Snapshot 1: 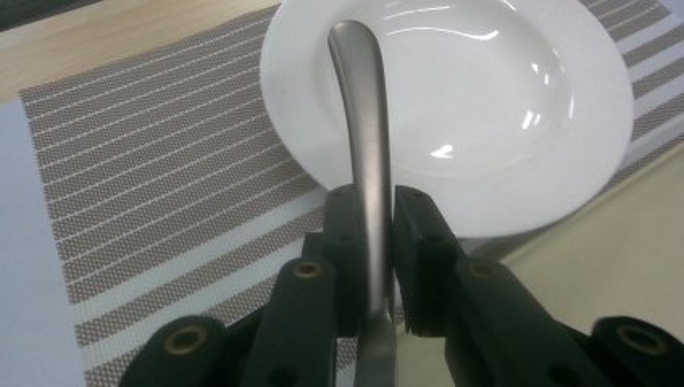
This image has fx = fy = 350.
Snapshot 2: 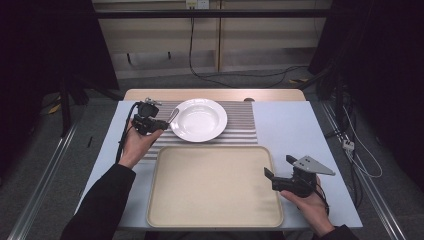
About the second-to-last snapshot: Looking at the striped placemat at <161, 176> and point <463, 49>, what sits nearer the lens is the striped placemat at <161, 176>.
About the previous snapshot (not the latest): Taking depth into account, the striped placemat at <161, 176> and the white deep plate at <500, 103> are 8 inches apart.
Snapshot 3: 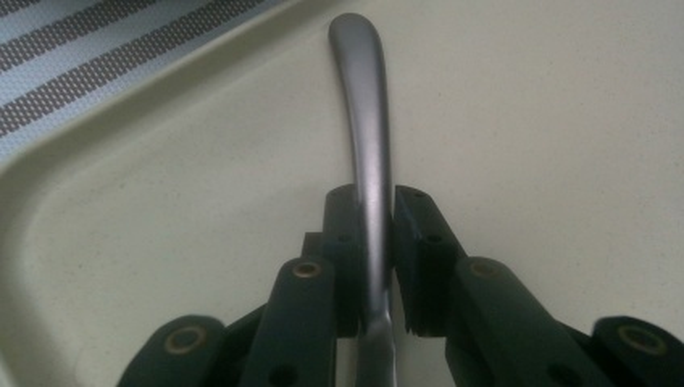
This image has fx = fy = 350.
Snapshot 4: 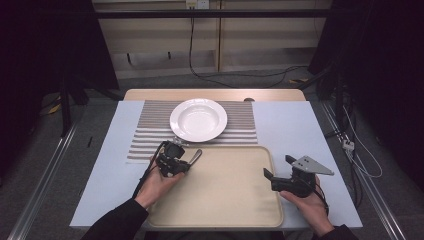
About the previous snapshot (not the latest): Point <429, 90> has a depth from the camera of 5 inches.
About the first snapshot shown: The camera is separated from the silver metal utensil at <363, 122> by 4 inches.
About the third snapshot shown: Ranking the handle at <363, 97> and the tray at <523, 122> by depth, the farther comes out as the tray.
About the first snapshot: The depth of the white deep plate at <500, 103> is 9 inches.
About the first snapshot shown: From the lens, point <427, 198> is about 4 inches away.
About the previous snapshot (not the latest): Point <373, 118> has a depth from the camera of 4 inches.
